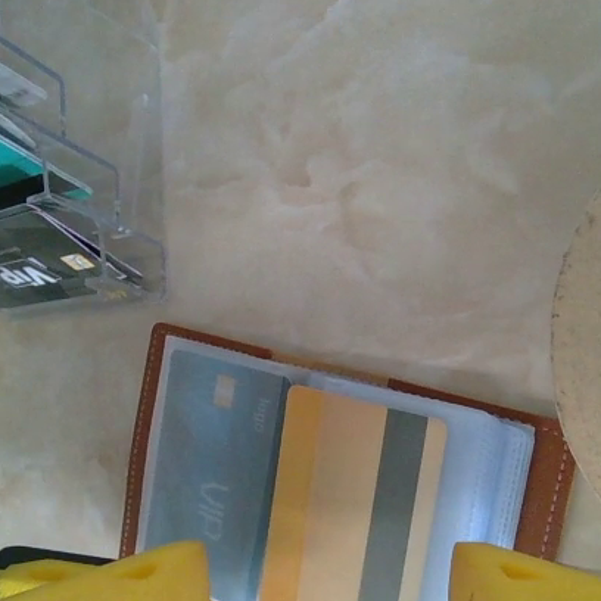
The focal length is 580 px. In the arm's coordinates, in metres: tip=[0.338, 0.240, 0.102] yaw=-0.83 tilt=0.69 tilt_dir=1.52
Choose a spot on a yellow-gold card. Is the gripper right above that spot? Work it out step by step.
Yellow-gold card: pixel (351, 536)
Where the gripper would land: (468, 483)
Gap right in the picture: about -0.037 m
Gap up in the picture: about -0.021 m
Picture right, in the arm's axes = (cos(yaw), sin(yaw)) = (cos(-0.83), sin(-0.83)) = (0.675, -0.738)
Picture up, in the arm's axes = (-sin(yaw), cos(yaw)) = (0.738, 0.675)
Move = gap right * picture right + gap up * picture up = -0.037 * (0.675, -0.738) + (-0.021) * (0.738, 0.675) = (-0.040, 0.013) m
New position = tip + move = (0.338, 0.240) + (-0.040, 0.013) = (0.298, 0.253) m
Length of the move = sqrt((-0.040)^2 + 0.013^2) = 0.042 m
Lined up (within 0.02 m)? 0.042 >= 0.02, so no
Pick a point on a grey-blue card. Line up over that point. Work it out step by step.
Grey-blue card: pixel (201, 480)
Where the gripper would land: (468, 483)
Gap right in the picture: about -0.098 m
Gap up in the picture: about -0.009 m
Picture right, in the arm's axes = (cos(yaw), sin(yaw)) = (cos(-0.83), sin(-0.83)) = (0.675, -0.738)
Picture up, in the arm's axes = (-sin(yaw), cos(yaw)) = (0.738, 0.675)
Move = gap right * picture right + gap up * picture up = -0.098 * (0.675, -0.738) + (-0.009) * (0.738, 0.675) = (-0.073, 0.066) m
New position = tip + move = (0.338, 0.240) + (-0.073, 0.066) = (0.265, 0.306) m
Length of the move = sqrt((-0.073)^2 + 0.066^2) = 0.098 m
Lined up before the move (within 0.02 m)? 0.098 >= 0.02, so no
